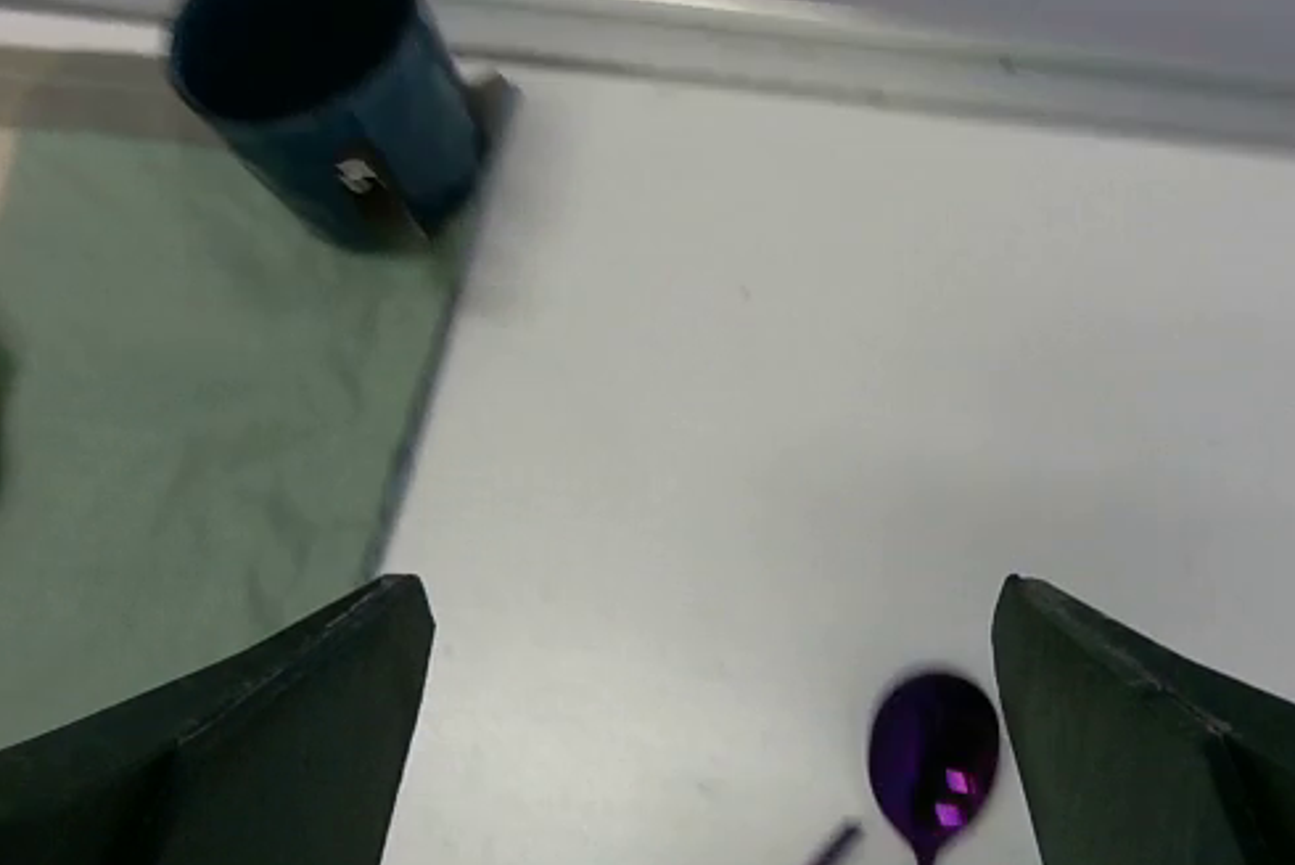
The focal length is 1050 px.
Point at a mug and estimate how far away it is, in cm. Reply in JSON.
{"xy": [323, 75], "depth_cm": 39.5}
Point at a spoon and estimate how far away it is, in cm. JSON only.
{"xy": [934, 760], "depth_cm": 29.6}
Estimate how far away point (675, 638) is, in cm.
33.7
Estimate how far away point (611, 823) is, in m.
0.32
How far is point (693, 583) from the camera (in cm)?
34.3
